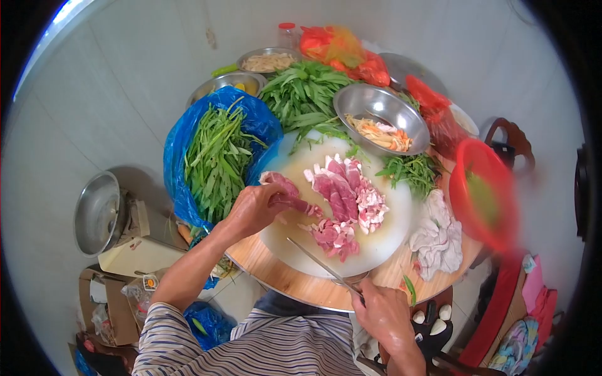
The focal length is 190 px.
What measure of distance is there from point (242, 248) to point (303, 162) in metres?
0.270

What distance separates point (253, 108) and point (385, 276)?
0.532 meters

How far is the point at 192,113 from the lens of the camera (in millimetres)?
427

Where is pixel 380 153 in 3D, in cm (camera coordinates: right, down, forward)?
(23.6, -10.7, 48.6)

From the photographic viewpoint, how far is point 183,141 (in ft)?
1.382

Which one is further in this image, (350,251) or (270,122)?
(270,122)

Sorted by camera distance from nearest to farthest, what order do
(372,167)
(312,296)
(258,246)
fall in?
1. (312,296)
2. (258,246)
3. (372,167)

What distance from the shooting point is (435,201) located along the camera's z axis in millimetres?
437

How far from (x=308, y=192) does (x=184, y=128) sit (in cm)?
36.1

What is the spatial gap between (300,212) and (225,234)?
0.595ft

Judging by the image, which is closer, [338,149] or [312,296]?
[312,296]

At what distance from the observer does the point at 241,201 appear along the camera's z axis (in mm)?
348

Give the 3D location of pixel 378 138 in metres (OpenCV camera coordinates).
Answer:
(0.235, -0.150, 0.491)

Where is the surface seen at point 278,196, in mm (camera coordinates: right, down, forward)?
(-33, 10, 408)

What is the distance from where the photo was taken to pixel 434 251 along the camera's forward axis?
36.7 cm

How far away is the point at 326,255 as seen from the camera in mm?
398

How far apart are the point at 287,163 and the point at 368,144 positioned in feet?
0.732

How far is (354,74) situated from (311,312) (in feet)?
2.981

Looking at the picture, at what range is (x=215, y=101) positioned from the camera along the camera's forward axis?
45.5cm

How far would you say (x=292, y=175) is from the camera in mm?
490

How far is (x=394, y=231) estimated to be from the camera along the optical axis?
0.418 m

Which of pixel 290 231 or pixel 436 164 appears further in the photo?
pixel 436 164

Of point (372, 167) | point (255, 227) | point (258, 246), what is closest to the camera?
point (255, 227)
